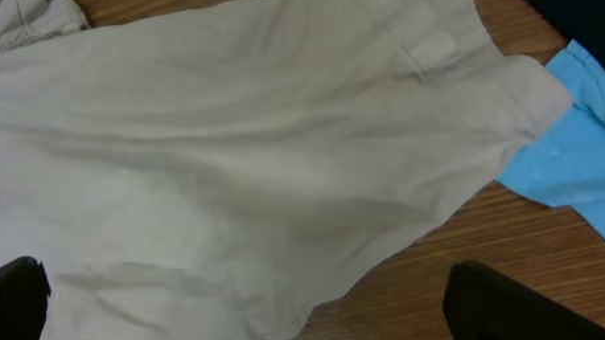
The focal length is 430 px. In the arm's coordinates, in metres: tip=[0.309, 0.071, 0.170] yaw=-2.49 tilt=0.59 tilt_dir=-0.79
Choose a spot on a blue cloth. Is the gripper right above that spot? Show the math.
Blue cloth: at (595, 167)
Spot straight below the gripper: (272, 224)
Offset right in the picture ≈ 0.192 m
Offset up in the picture ≈ 0.034 m
Picture right, in the arm's axes = (cos(yaw), sin(yaw)) = (cos(-2.49), sin(-2.49)) = (-0.795, -0.606)
Picture up, in the arm's axes = (-sin(yaw), cos(yaw)) = (0.606, -0.795)
Move = offset right × picture right + offset up × picture up = 0.192 × (-0.795, -0.606) + 0.034 × (0.606, -0.795) = (-0.132, -0.143) m
Target = tip + move = (0.309, 0.071) + (-0.132, -0.143) = (0.177, -0.072) m
Length of the move = √((-0.132)² + (-0.143)²) = 0.195 m
Lined up (within 0.02 m)? 0.195 ≥ 0.02, so no
